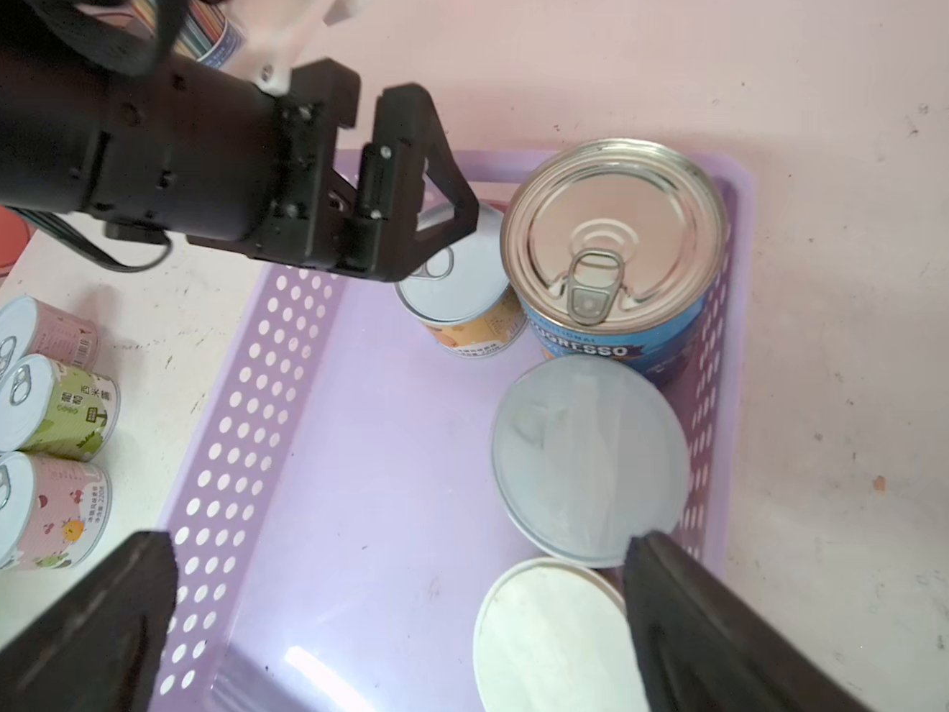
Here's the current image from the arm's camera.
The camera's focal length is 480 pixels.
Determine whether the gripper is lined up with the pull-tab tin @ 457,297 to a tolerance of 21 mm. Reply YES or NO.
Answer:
NO
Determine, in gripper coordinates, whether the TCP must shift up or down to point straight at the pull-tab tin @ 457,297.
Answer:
For pointing at the pull-tab tin @ 457,297, the required vertical shift in the tool frame is down.
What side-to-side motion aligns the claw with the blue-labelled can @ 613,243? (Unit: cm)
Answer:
Something like 8.5 cm to the right.
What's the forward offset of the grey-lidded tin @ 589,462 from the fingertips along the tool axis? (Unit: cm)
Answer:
I'd say 8.2 cm.
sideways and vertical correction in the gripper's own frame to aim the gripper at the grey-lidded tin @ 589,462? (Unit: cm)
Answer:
You'd move 7.2 cm to the right and 5.7 cm down.
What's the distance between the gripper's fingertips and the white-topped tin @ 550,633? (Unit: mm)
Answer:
Looks like 132 mm.
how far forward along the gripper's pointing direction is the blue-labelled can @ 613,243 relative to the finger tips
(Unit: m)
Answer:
0.126 m.
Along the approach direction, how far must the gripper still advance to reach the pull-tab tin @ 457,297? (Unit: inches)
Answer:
The pull-tab tin @ 457,297 is 7.1 in ahead.
